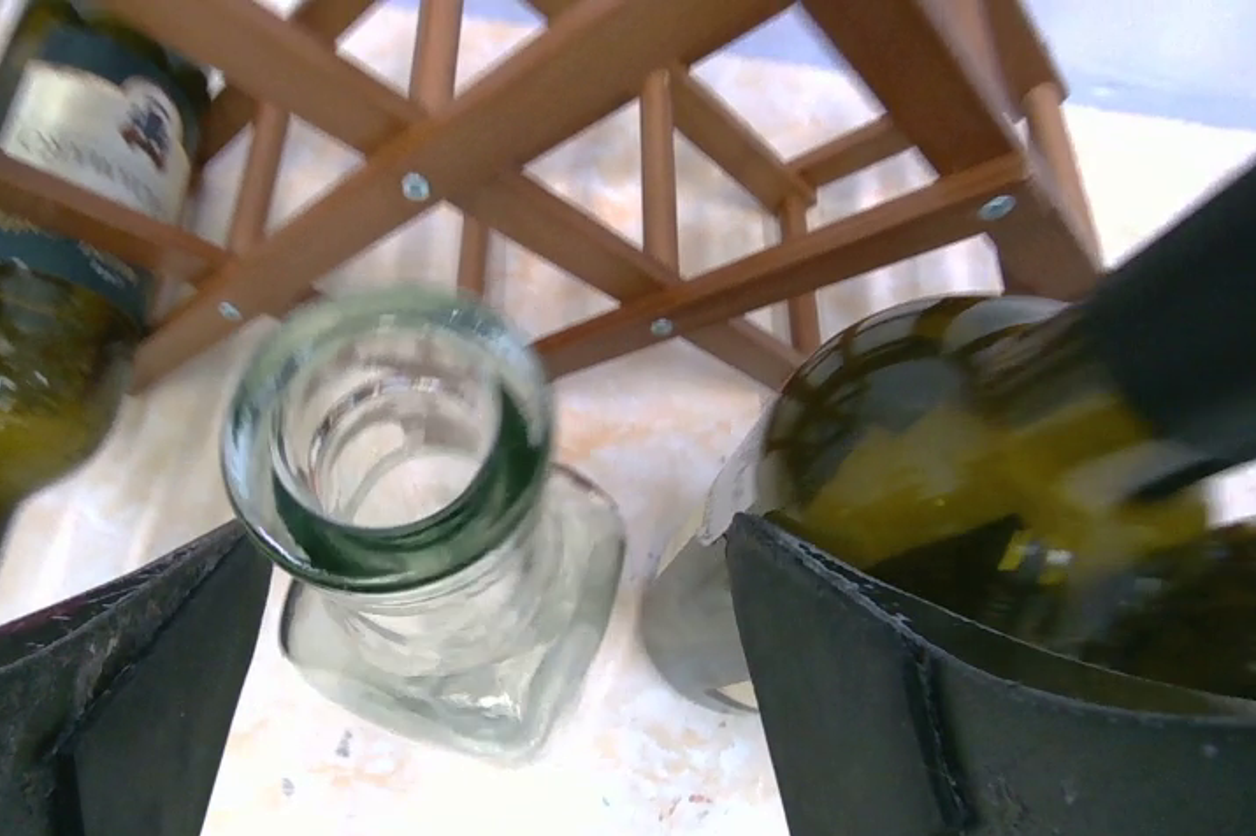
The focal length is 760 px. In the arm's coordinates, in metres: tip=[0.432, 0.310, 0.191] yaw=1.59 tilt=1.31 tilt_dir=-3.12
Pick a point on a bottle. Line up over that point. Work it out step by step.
Bottle: at (14, 329)
Where the gripper would land: (513, 663)
Offset right in the picture ≈ -0.163 m
Offset up in the picture ≈ 0.091 m
Picture right, in the arm's axes = (cos(yaw), sin(yaw)) = (cos(1.59), sin(1.59)) = (-0.019, 1.000)
Picture up, in the arm's axes = (-sin(yaw), cos(yaw)) = (-1.000, -0.019)
Move = offset right · picture right + offset up · picture up = -0.163 · (-0.019, 1.000) + 0.091 · (-1.000, -0.019) = (-0.088, -0.165) m
New position = tip + move = (0.432, 0.310) + (-0.088, -0.165) = (0.344, 0.145) m
Distance to move = √((-0.088)² + (-0.165)²) = 0.187 m
Lined up already (within 0.02 m)? 0.187 ≥ 0.02, so no
